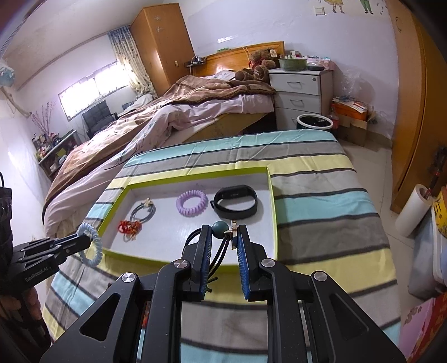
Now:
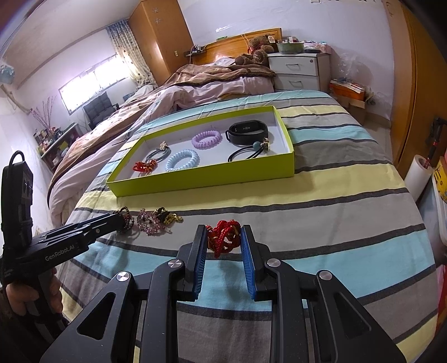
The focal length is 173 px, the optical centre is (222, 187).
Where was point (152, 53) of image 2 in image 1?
[152, 62]
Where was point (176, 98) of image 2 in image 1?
[171, 119]
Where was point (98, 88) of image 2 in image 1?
[97, 96]
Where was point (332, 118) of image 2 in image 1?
[333, 177]
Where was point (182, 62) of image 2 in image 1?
[182, 73]
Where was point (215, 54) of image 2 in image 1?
[215, 66]
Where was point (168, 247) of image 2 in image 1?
hidden
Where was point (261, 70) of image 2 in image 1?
[261, 87]
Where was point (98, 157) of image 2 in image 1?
[91, 181]
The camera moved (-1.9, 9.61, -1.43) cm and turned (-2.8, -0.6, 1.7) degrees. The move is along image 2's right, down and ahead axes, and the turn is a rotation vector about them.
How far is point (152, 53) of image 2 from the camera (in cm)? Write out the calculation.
In image 1: (152, 62)
Lens distortion: too large to triangulate
Depth by eye ≈ 183.7 cm
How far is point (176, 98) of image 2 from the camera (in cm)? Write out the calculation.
In image 1: (171, 119)
Lens distortion: too large to triangulate
Depth by eye ≈ 79.9 cm
